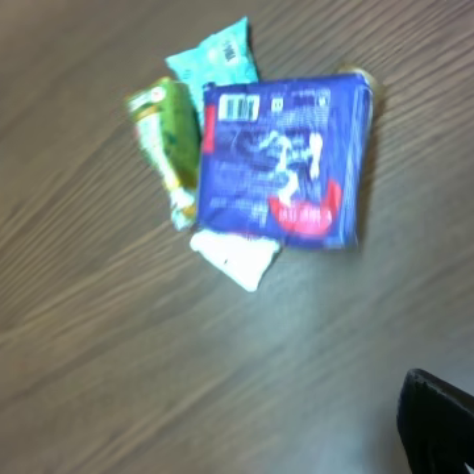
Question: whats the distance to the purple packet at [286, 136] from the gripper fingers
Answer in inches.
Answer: 10.2 in

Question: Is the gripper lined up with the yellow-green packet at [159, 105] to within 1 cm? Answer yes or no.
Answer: no

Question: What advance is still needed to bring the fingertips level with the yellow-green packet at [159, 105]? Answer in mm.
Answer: 343 mm

